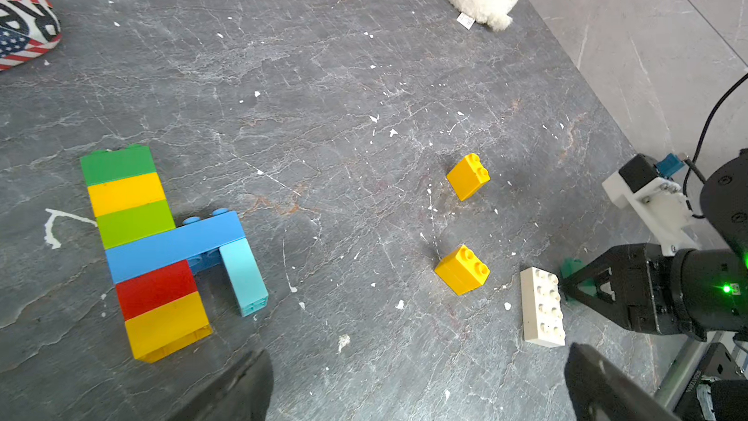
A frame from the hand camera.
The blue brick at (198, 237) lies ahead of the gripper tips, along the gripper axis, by 9.2 cm.
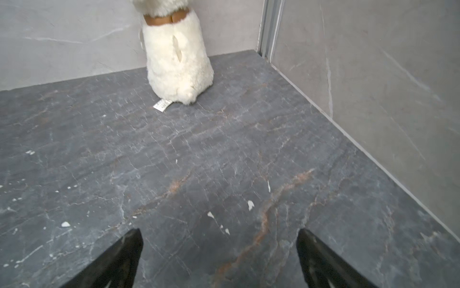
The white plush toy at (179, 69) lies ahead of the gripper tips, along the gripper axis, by 21.7 cm.
